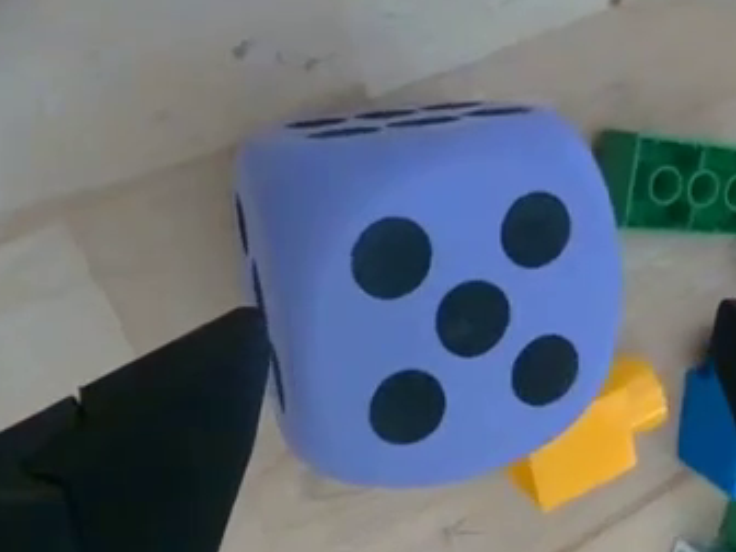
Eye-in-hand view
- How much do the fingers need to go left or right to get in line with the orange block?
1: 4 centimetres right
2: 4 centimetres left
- 1
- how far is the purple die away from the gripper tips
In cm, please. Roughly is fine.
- 4 centimetres.
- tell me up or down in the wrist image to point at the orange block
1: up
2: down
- 2
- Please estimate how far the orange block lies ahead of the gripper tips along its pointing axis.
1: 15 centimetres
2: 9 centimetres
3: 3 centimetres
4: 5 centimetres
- 2
